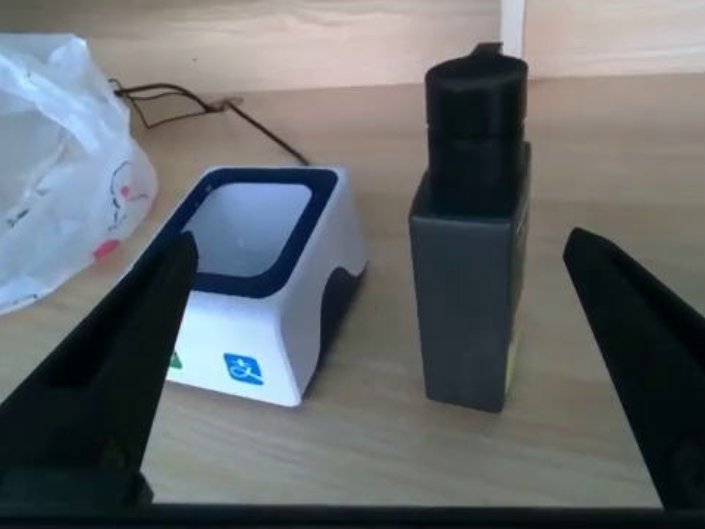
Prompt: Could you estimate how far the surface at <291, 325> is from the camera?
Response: Approx. 7.8 inches

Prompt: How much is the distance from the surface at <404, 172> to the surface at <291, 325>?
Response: Approx. 8.2 inches

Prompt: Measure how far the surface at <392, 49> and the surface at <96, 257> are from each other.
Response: Approx. 13.7 inches

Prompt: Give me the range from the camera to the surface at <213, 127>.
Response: Approx. 20.1 inches

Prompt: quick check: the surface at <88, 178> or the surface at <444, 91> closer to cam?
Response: The surface at <444, 91>

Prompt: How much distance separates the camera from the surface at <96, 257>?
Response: Approx. 12.7 inches

